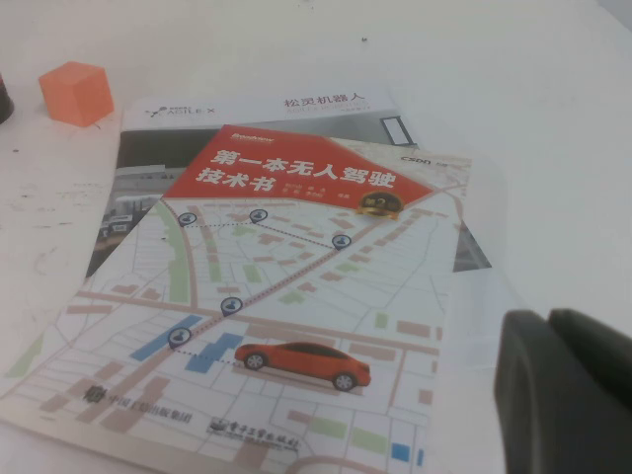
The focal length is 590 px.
Input: Distance of the spot at x=619, y=180 from the lens?
Output: 403 millimetres
Input: Distance of the spot at x=606, y=374 from the lens?
Output: 91 millimetres
Input: Distance of the spot at x=348, y=202 from the lens?
Output: 362 millimetres
Input: Distance of the spot at x=170, y=120 from the lens?
Output: 490 millimetres
Input: Distance of the spot at x=461, y=159 from the lens?
Output: 400 millimetres
Input: Distance of the spot at x=123, y=31 from the lens?
Output: 654 millimetres
Input: how far away is the spot at x=614, y=459 from the camera in this shot
Output: 66 millimetres
